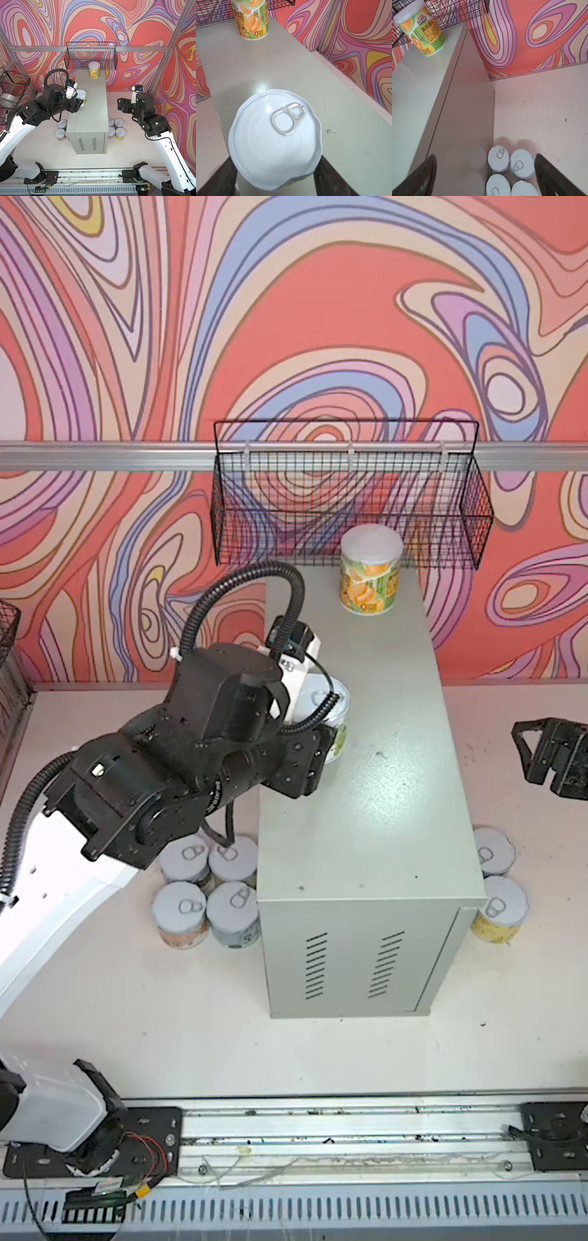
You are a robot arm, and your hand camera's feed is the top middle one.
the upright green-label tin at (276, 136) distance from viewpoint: 3.1 inches
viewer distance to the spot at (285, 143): 3.1 inches
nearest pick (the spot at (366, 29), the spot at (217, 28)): The spot at (217, 28)
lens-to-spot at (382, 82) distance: 26.3 inches
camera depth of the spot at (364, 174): 5.7 inches
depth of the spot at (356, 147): 6.3 inches
